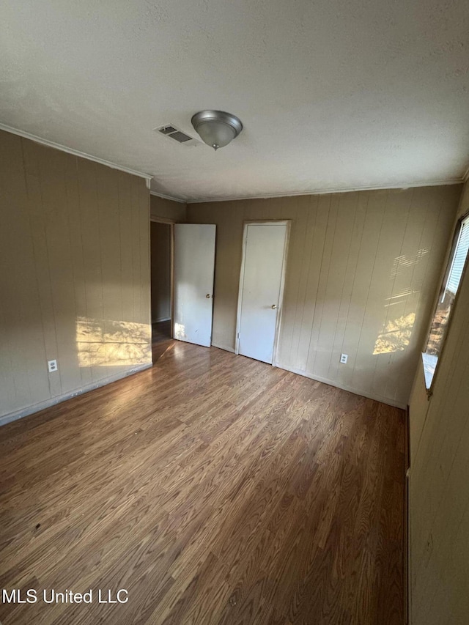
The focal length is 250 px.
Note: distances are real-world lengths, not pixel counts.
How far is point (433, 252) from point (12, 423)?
13.7 feet

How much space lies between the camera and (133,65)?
1.09 metres

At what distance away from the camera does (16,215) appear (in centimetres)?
196

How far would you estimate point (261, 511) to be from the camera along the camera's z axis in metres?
1.56

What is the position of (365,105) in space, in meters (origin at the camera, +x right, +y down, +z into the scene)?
(0.66, -1.05, 1.25)

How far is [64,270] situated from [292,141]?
7.31 ft

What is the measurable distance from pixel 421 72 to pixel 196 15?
35.9 inches

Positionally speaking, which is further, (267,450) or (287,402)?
(287,402)

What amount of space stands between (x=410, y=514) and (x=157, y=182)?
152 inches

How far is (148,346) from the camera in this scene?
10.7 feet

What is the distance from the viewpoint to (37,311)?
7.16 feet

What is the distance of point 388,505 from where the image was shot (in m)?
1.63

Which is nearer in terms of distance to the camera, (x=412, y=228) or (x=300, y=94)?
(x=300, y=94)

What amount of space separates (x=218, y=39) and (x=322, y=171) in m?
1.62

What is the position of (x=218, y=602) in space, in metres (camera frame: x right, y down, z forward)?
(-0.07, 1.34, 1.13)

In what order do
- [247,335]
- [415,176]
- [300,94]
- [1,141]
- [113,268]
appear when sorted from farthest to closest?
[247,335] → [113,268] → [415,176] → [1,141] → [300,94]

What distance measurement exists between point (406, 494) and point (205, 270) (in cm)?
344

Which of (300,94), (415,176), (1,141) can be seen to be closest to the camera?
(300,94)

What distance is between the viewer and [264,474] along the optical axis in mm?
1820

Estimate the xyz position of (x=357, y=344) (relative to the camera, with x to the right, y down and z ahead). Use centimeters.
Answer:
(146, 38, 292)

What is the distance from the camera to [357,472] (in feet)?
6.19

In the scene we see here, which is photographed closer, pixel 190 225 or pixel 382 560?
pixel 382 560

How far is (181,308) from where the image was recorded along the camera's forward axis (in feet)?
14.3
